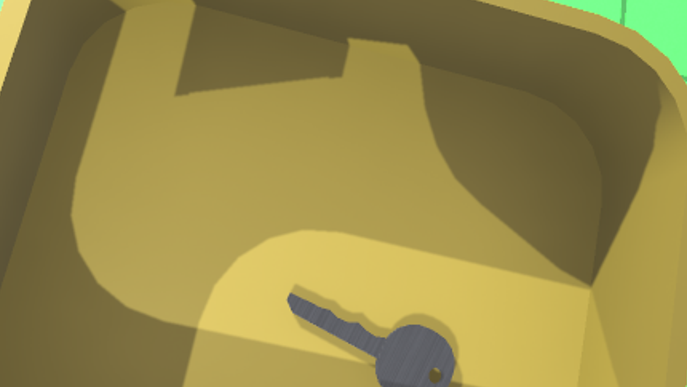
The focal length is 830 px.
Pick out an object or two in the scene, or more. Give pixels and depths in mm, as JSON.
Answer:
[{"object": "tray", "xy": [321, 175], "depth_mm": 218}, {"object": "key", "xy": [392, 354], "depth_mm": 209}]

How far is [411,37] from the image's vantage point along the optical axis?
21.2 cm

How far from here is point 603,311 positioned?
21.2cm

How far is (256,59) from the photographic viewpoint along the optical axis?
22.2 centimetres

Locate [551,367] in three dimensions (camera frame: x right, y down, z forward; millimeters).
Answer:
(55, 46, 218)

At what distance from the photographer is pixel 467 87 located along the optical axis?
22.9 centimetres

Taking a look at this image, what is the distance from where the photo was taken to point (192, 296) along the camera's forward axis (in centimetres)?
20.8

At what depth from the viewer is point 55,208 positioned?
0.680 ft

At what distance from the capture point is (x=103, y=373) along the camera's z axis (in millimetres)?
202

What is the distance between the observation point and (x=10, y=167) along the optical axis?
18.5 cm

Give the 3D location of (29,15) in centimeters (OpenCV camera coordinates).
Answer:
(-6.4, -3.6, 17.2)
